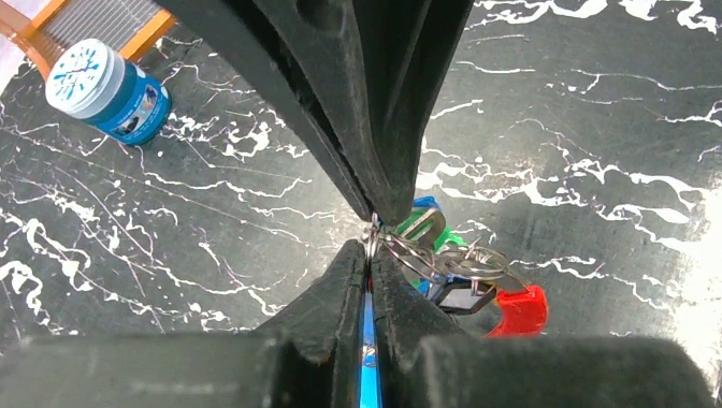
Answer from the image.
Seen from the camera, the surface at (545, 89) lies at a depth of 29.2 cm.
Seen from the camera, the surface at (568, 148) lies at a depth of 27.4 cm.
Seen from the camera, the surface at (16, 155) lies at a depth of 48.5 cm.
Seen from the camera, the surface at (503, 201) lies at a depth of 27.8 cm.
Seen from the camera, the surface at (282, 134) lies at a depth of 36.0 cm.
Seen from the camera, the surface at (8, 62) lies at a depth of 55.2 cm.
